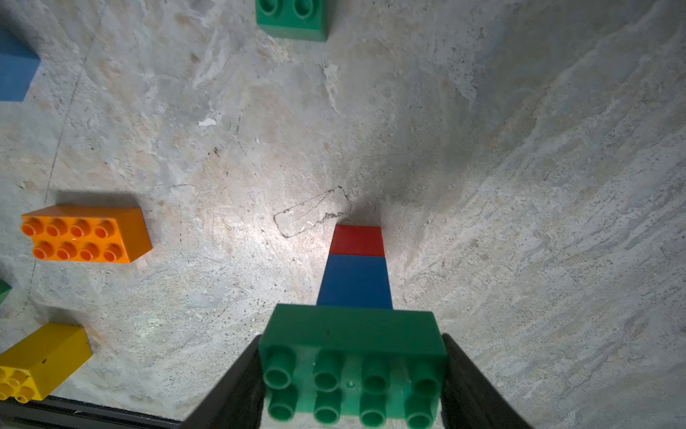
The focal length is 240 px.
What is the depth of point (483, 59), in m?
0.133
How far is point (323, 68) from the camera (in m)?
0.138
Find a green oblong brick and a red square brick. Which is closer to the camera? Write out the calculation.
Green oblong brick: at (353, 364), depth: about 7.8 cm
Red square brick: at (357, 240), depth: about 15.3 cm
Compare the depths: 7.8 < 15.3
Closer to the camera: green oblong brick
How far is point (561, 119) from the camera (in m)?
0.142
